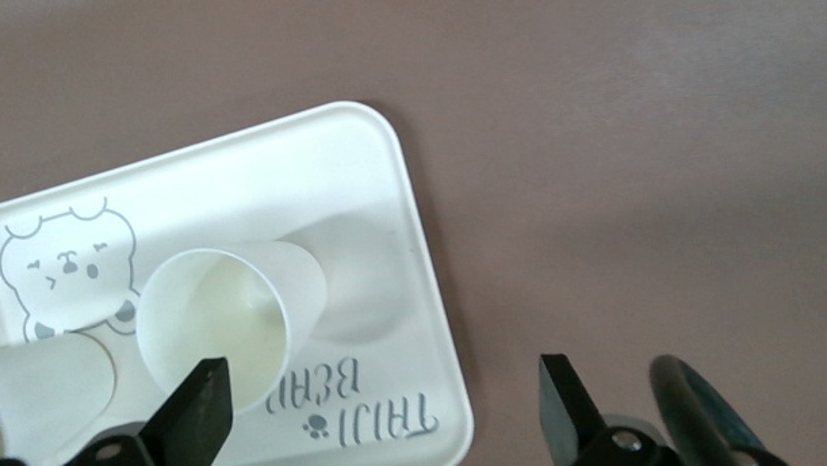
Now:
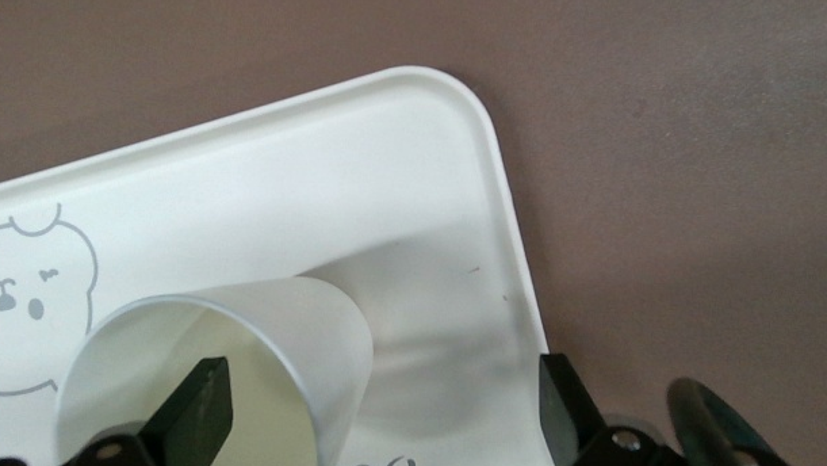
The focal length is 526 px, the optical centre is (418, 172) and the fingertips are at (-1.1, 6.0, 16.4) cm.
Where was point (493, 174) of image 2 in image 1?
[399, 172]
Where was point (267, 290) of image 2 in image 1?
[255, 247]
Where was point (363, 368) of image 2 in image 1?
[320, 299]
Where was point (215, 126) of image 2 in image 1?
[213, 143]
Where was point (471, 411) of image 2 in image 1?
[392, 325]
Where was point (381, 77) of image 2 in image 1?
[324, 109]
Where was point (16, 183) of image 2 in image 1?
[73, 184]
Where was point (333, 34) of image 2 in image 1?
[292, 78]
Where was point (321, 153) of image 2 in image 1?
[286, 159]
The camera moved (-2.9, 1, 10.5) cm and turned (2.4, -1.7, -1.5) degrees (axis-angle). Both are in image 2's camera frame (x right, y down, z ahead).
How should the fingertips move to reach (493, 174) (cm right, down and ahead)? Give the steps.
Match in image 1: (399, 172)
Lens distortion: small
Without the rotation = (399, 172) rotated by (-2.4, 1.7, 1.5) degrees = (414, 194)
Parallax in x = 414 − 493 = -79 px
Pixels from centre = 414 − 418 = -4 px
Depth = (focal length × move right − pixels from centre × move ahead) / parallax = (526 × (-2.9) − (-4) × 10.5) / (-79) = (-1525.4 − (-42)) / (-79) = -1483.4 / (-79) = 18.8 cm
Right of the camera = (x − centre x) × depth / focal length = (493 − 418) × 18.8 / 526 = 2.7 cm
Down from the camera = (y − centre y) × depth / focal length = (174 − 172) × 18.8 / 526 = 0.1 cm
From the fingertips = (right, down, depth) − fingertips = (2.7, 0.1, 18.8) − (-1.1, 6.0, 16.4) = (3.8, -5.9, 2.4) cm
Between the fingers? no
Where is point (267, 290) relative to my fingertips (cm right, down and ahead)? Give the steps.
Match in image 1: (255, 247)
Lens distortion: small, but the shift is too small to rely on once the turn is undone
Estimated depth ≈ 17.2 cm
Right of the camera = (x − centre x) × depth / focal length = (267 − 418) × 17.2 / 526 = -4.9 cm
Down from the camera = (y − centre y) × depth / focal length = (290 − 172) × 17.2 / 526 = 3.9 cm
From the fingertips = (right, down, depth) − fingertips = (-4.9, 3.9, 17.2) − (-1.1, 6.0, 16.4) = (-3.8, -2.1, 0.8) cm
Between the fingers? no
